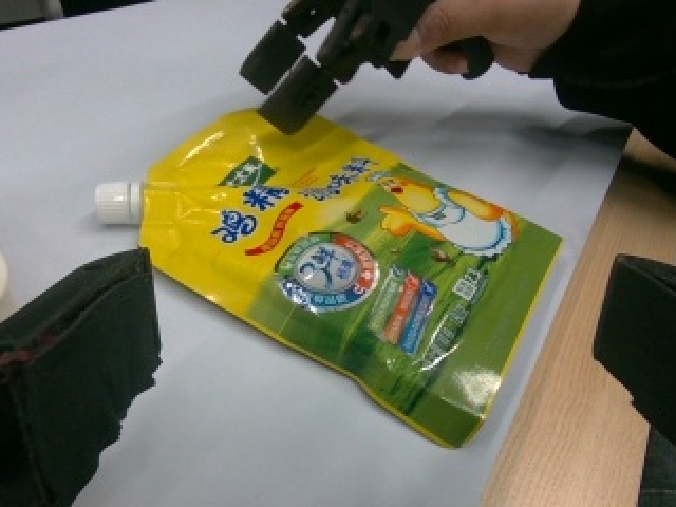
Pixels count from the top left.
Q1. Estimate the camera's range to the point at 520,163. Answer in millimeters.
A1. Roughly 314 millimeters.

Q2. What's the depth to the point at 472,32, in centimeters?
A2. Approximately 25.2 centimeters.

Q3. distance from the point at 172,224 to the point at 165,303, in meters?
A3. It's about 0.039 meters.

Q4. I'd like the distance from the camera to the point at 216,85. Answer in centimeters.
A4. Roughly 36.1 centimeters from the viewpoint.

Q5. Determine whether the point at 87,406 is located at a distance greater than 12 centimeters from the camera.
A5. no

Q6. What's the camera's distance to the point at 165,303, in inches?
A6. About 7.6 inches from the camera.

